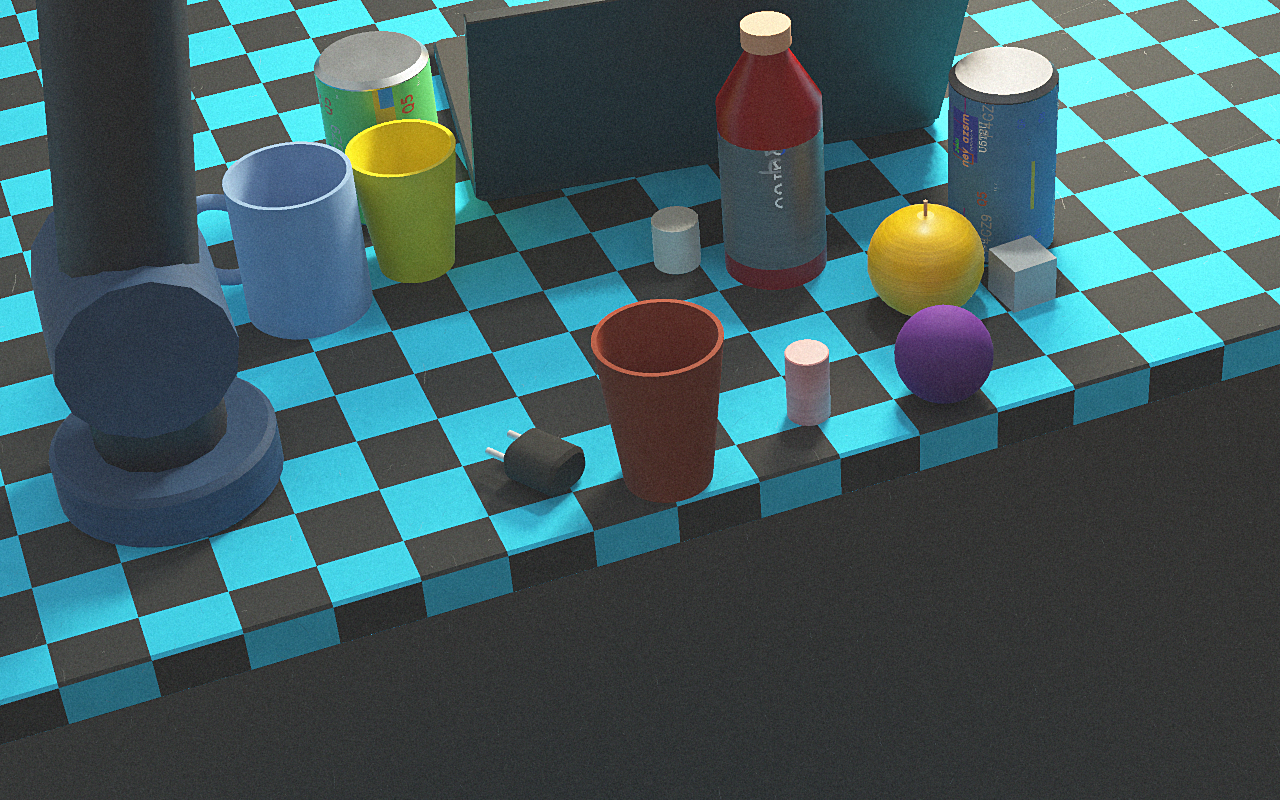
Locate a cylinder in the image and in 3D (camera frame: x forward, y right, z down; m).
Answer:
(676,240), at (1.528, 0.023, -0.099)

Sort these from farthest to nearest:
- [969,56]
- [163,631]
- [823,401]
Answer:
[969,56] → [823,401] → [163,631]

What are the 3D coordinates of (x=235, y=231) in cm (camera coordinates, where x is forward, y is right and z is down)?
(149.0, -24.6, -10.2)

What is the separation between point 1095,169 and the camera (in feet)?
5.273

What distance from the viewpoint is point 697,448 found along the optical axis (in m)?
1.342

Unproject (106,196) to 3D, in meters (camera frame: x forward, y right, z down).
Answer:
(1.258, -0.274, -0.104)

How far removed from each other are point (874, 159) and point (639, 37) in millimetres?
218

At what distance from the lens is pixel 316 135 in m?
1.715

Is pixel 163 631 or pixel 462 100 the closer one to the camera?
pixel 163 631

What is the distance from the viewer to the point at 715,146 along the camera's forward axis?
5.347ft

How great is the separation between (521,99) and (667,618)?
109.9 centimetres

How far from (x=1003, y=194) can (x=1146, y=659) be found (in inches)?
42.00

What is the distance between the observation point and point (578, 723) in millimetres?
2428

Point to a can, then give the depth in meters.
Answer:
(1003, 144), 1.469 meters

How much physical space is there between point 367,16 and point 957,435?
0.666 m

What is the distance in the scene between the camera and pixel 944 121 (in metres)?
1.669

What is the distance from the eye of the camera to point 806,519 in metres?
2.655

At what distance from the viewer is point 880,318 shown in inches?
58.64

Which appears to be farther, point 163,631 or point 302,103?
point 302,103
